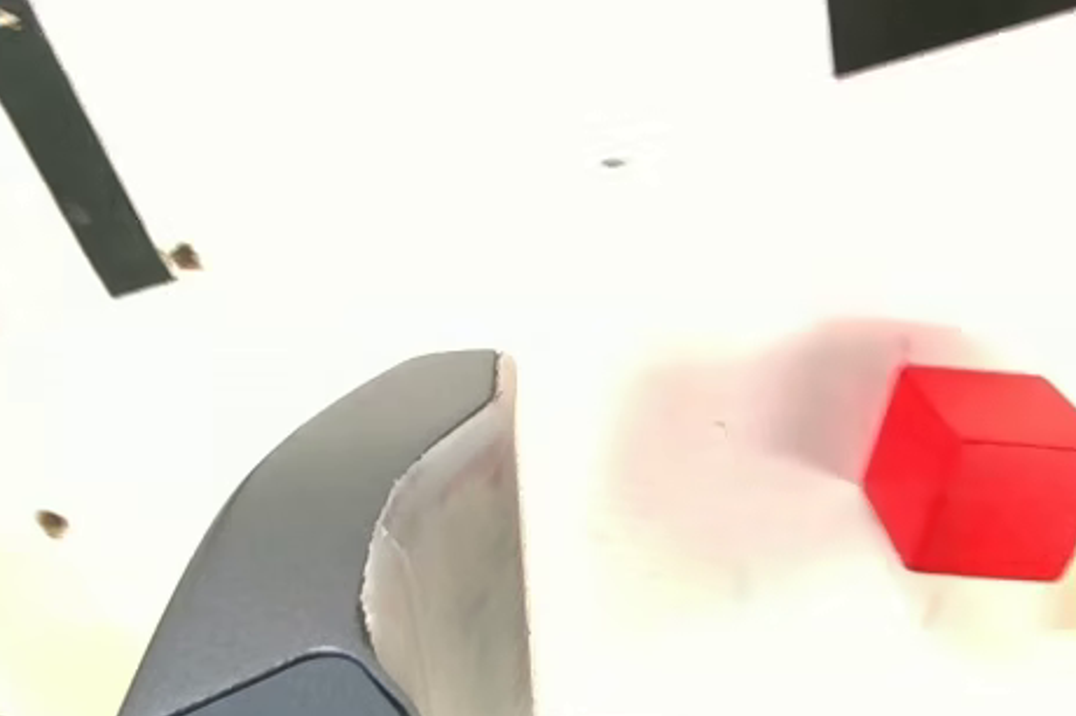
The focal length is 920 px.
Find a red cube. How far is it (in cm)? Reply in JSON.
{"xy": [988, 473], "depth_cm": 21.6}
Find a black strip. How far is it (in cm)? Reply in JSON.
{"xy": [83, 176], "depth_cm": 22.6}
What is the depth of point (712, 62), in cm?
20.7
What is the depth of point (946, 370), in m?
0.243
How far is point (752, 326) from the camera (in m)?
0.241
